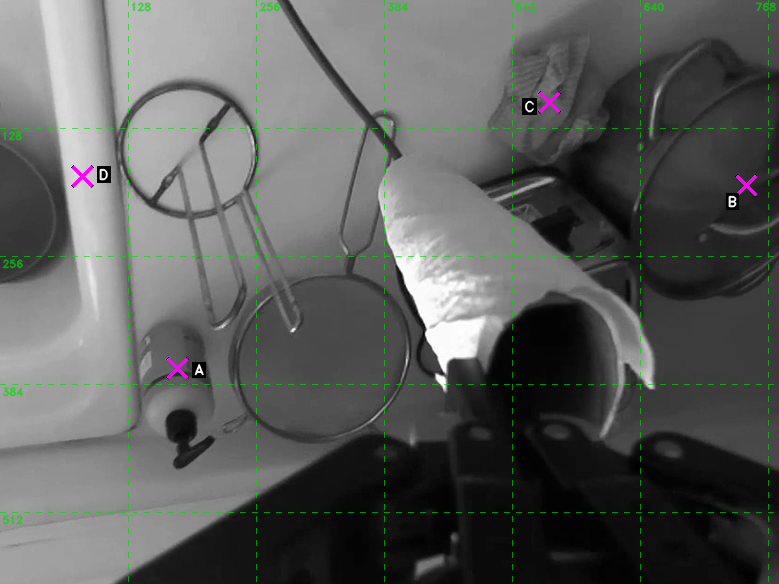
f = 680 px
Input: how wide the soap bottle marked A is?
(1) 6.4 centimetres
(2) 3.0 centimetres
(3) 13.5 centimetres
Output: 1
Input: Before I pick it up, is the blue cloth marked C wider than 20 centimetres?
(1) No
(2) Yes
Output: 1
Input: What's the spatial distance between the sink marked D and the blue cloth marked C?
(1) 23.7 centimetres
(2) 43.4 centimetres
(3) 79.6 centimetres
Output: 2
